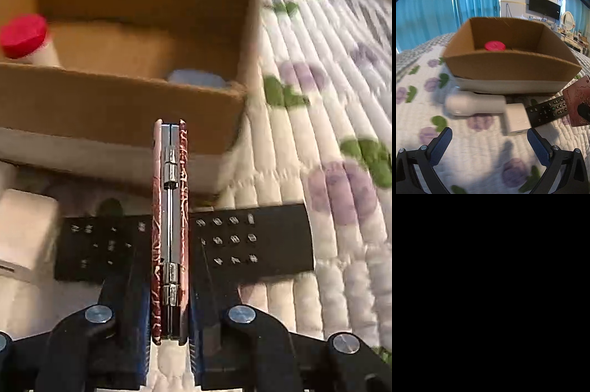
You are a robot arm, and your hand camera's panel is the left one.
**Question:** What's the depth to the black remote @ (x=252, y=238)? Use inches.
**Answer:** Looks like 6.8 in.

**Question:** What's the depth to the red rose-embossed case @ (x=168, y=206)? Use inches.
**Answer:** Looks like 4.0 in.

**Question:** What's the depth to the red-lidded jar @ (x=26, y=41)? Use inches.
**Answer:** Looks like 7.9 in.

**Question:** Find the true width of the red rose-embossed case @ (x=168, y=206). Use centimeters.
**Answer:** It measures about 1.1 cm.

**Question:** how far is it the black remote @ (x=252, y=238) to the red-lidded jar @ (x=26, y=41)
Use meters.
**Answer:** ~0.183 m

